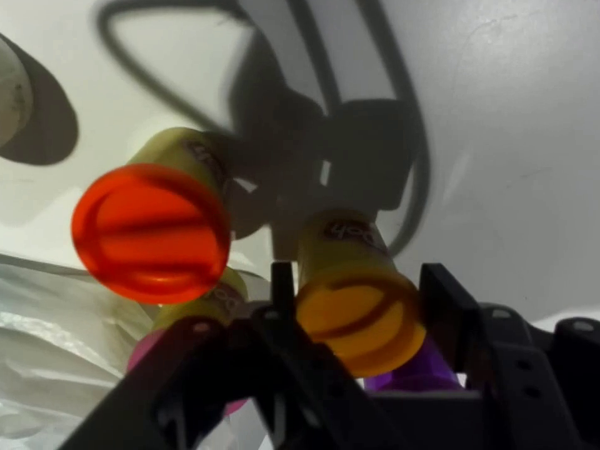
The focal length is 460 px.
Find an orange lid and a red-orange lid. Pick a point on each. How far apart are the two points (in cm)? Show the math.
Orange lid: at (360, 324), depth ≈ 16.3 cm
Red-orange lid: at (150, 232), depth ≈ 15.0 cm
Offset across the image ≈ 7.9 cm
Depth offset = 16.3 - 15.0 = 1.3 cm
Distance = sqrt(offset across the image^2 + depth offset^2) = sqrt(7.9^2 + 1.3^2) = 8.0 cm
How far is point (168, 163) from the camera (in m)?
0.153
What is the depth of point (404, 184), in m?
0.197
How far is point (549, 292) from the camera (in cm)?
22.6
